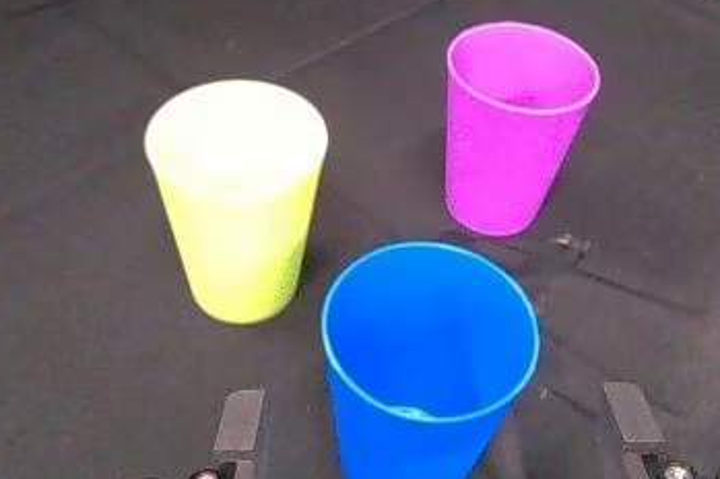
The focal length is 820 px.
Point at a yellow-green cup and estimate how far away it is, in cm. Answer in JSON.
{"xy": [234, 147], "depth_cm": 31.9}
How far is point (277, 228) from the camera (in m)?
0.286
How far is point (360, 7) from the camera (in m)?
0.514
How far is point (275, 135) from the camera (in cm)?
31.6
